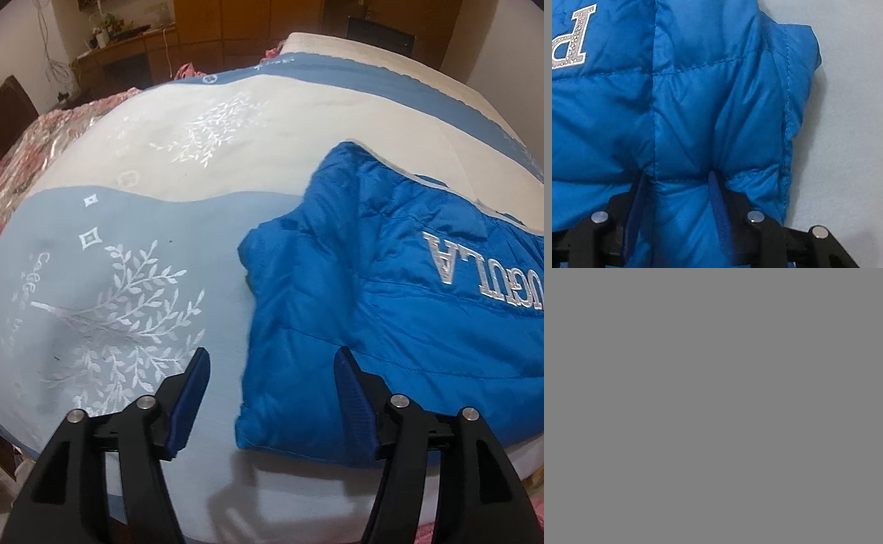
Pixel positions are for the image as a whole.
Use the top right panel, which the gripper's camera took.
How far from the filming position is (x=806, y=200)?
160 millimetres

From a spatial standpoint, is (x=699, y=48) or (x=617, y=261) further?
(x=699, y=48)

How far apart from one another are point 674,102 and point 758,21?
0.243 feet

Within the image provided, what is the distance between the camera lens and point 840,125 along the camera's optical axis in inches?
6.68

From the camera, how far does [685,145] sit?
12.3 centimetres

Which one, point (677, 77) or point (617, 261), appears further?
point (677, 77)

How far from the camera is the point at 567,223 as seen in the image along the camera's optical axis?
0.364 feet

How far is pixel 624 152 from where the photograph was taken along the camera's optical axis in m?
0.122

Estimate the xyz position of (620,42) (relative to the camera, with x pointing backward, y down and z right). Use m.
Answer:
(-0.124, -0.060, -0.061)

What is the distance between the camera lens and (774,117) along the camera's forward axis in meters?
0.125

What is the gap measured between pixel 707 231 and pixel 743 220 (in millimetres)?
42

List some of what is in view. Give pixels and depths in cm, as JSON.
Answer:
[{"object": "blue puffer jacket", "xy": [607, 90], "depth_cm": 12.1}]

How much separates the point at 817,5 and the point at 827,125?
129 mm

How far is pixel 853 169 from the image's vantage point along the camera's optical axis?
16.4cm

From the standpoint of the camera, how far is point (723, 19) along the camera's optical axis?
124 millimetres

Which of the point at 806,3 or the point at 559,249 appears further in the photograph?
the point at 806,3

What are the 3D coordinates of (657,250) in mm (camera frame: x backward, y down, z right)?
(-119, 72, -34)

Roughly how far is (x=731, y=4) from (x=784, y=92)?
2.58 inches
